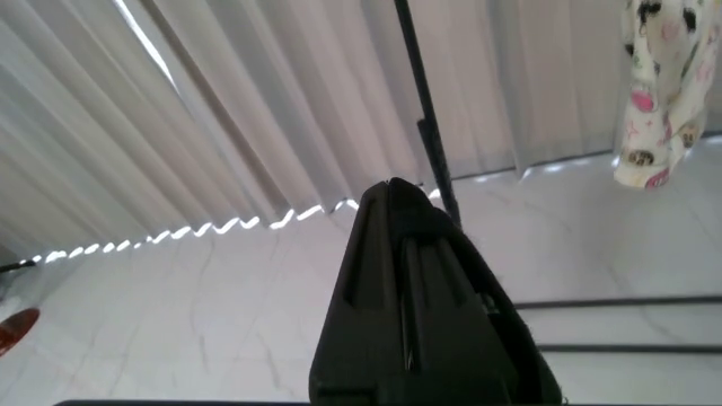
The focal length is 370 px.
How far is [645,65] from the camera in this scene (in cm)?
48.3

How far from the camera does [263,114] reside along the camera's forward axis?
151.3cm

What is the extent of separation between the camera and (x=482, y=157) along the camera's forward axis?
1531 millimetres

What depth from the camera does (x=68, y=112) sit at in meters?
1.70

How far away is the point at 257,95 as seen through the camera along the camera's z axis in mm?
1455

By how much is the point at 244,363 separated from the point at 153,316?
2.124 ft

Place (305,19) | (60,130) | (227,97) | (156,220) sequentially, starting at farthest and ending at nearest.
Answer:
1. (156,220)
2. (60,130)
3. (227,97)
4. (305,19)

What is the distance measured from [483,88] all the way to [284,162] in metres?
0.90

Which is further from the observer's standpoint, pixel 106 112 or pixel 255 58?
pixel 106 112

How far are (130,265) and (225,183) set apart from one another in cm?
81.7

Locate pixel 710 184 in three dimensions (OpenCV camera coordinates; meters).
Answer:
(1.147, -0.067, 1.171)

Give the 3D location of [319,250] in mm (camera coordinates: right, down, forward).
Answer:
(-157, 205, 1640)

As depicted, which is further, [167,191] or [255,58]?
[167,191]

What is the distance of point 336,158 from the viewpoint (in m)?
1.61

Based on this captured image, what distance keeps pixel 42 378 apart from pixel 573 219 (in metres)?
2.37

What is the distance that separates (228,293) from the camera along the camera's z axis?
1.66m

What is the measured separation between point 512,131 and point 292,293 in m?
1.09

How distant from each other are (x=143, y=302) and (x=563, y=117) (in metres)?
2.05

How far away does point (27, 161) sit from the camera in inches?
77.11

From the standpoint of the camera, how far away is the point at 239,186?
182.8 cm

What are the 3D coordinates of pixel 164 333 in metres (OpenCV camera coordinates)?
(-0.845, 0.569, 1.622)

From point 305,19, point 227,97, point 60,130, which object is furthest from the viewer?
point 60,130

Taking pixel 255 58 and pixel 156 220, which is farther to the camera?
pixel 156 220
